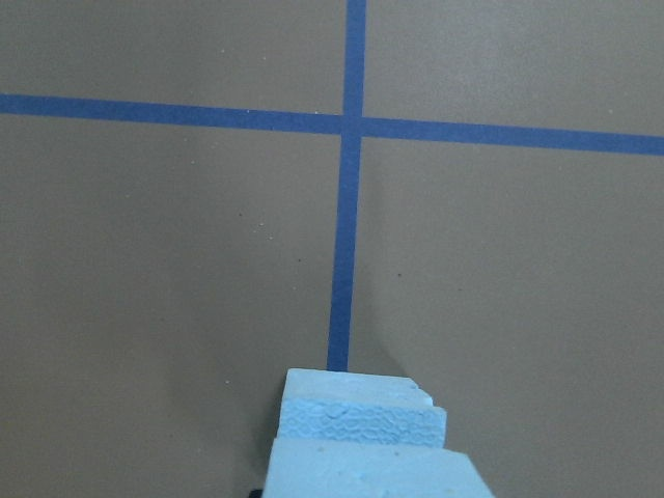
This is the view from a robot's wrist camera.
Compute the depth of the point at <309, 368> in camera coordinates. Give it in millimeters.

approx. 230 mm

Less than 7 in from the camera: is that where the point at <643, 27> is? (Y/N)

N

